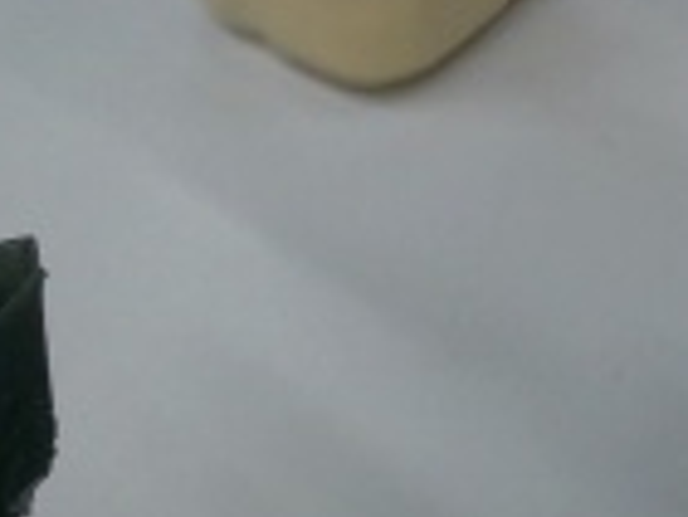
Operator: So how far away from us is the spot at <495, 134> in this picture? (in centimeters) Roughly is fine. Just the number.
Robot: 25
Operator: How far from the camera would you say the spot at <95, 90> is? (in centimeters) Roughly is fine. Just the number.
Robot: 29
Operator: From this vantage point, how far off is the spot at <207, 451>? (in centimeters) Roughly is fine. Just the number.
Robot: 21
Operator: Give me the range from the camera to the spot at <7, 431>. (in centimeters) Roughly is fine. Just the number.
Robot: 8
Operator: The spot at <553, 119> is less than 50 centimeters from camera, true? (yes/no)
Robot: Yes.
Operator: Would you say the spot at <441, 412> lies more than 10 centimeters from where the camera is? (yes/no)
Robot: Yes.
